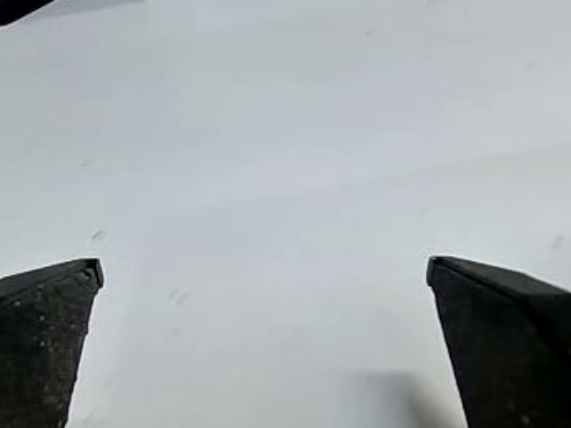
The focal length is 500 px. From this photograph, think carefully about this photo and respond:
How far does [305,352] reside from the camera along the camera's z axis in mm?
113

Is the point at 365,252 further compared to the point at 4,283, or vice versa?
the point at 365,252

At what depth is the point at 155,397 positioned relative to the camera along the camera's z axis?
0.106 meters

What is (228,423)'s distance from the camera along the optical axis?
100 millimetres

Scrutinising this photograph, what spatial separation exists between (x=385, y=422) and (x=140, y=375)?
5.4 centimetres

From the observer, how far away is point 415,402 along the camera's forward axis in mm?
101

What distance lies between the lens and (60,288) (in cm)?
8.3

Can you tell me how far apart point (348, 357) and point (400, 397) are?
0.046 ft

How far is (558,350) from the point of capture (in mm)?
64

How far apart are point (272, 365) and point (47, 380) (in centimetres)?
4.9

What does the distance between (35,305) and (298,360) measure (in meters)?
0.059

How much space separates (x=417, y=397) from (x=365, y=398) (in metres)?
0.010

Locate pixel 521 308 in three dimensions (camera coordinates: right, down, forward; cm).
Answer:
(3.2, 1.3, 7.0)

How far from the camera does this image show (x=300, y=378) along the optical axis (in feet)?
0.352

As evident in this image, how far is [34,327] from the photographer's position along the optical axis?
7.2cm

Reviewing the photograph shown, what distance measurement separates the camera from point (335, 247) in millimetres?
143

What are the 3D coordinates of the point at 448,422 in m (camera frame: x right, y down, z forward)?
(0.031, 0.040, 0.097)

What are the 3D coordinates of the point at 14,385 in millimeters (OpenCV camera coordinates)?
(-37, 24, 66)
